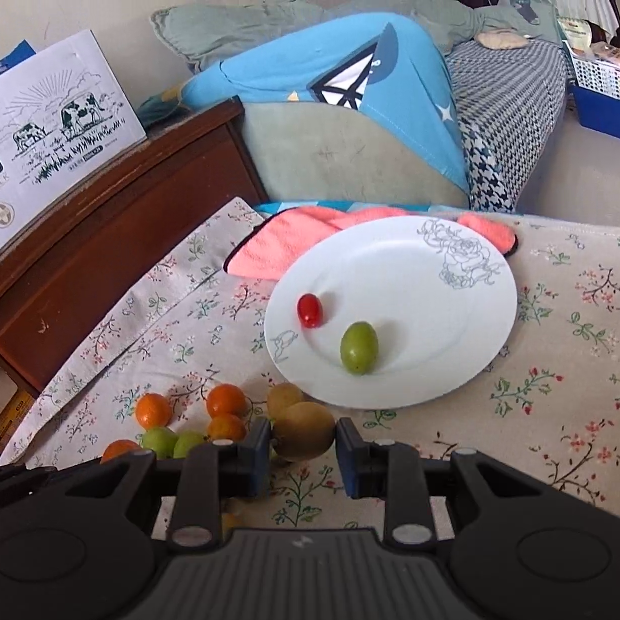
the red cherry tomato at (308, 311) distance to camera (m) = 0.296
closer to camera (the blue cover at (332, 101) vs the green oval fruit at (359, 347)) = green oval fruit
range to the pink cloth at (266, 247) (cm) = 38.7
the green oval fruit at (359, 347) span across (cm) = 2.6
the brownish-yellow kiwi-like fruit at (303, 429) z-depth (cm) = 13.4
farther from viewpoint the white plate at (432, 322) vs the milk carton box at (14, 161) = milk carton box
